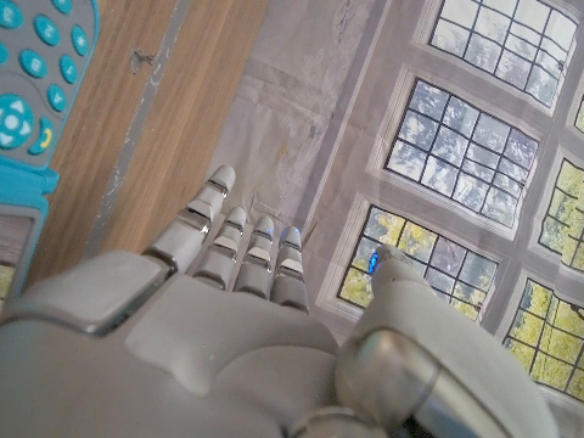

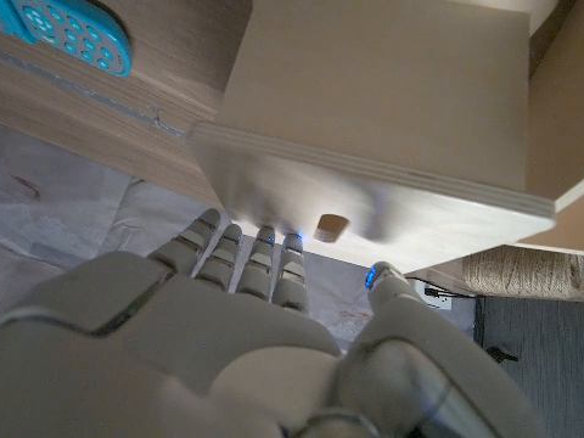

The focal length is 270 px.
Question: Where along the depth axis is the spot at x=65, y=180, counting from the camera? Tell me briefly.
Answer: I'd estimate 49.3 centimeters.

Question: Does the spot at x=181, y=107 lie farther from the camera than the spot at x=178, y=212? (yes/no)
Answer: No.

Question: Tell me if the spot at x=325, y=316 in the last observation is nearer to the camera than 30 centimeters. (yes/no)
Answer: No.

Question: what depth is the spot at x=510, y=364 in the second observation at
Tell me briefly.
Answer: It's about 173.5 centimeters away.

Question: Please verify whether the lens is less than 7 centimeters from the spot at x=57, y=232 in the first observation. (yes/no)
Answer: No.

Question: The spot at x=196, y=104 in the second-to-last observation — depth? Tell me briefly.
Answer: That's 32.7 centimeters.

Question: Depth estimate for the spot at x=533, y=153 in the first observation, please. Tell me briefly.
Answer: I'd estimate 57.9 centimeters.

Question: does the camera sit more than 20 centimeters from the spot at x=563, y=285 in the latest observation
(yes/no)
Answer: Yes.

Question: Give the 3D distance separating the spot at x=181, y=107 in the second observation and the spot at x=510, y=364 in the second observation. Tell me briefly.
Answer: I get 223.6 centimeters.

